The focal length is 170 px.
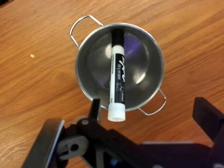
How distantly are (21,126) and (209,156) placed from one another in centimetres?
27.8

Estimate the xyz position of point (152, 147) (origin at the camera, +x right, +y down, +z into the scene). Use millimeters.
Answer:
(21, 34, 90)

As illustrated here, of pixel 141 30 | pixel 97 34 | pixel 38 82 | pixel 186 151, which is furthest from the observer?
pixel 38 82

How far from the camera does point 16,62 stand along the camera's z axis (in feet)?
0.836

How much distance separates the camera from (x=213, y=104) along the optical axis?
262 mm

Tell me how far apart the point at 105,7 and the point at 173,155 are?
8.24 inches

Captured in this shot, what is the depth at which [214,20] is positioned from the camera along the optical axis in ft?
0.769

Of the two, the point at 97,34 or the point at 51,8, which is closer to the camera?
the point at 97,34

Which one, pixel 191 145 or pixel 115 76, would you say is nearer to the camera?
pixel 191 145

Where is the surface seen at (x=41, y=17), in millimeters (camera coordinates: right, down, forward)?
(-96, -91, 240)

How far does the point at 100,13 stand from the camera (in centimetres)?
23.6

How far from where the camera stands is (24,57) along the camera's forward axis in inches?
9.95

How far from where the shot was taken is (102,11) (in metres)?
0.235

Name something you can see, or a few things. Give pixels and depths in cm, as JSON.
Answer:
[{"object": "grey metal bowl", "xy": [154, 67], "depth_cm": 21.4}, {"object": "marker", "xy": [117, 76], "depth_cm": 20.2}]

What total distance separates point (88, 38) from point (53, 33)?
8.8 cm

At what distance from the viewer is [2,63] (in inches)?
10.07

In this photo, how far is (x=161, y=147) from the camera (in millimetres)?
91

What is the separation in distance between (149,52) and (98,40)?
7.0 centimetres
